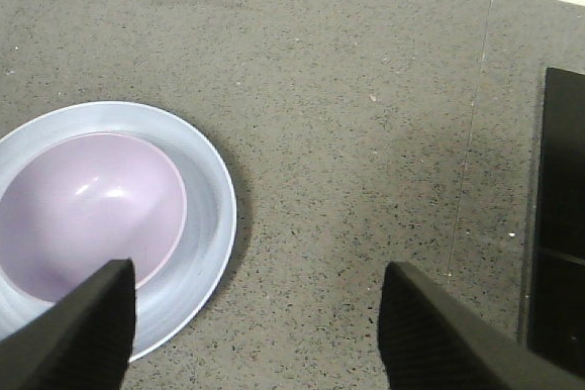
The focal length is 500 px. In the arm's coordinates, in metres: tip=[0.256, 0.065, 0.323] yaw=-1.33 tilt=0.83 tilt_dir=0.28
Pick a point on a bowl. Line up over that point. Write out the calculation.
Bowl: at (98, 198)
Where the gripper would land: (267, 379)
Error right in the image ≈ -0.137 m
Error up in the image ≈ 0.135 m
Image right, in the arm's axes = (cos(yaw), sin(yaw)) = (cos(-1.33), sin(-1.33)) = (0.238, -0.971)
Image up, in the arm's axes = (-sin(yaw), cos(yaw)) = (0.971, 0.238)
Move = error right × image right + error up × image up = -0.137 × (0.238, -0.971) + 0.135 × (0.971, 0.238) = (0.098, 0.165) m
New position = tip + move = (0.256, 0.065) + (0.098, 0.165) = (0.354, 0.230) m
Length of the move = √(0.098² + 0.165²) = 0.192 m
Lined up before the move (within 0.02 m)? 0.192 ≥ 0.02, so no
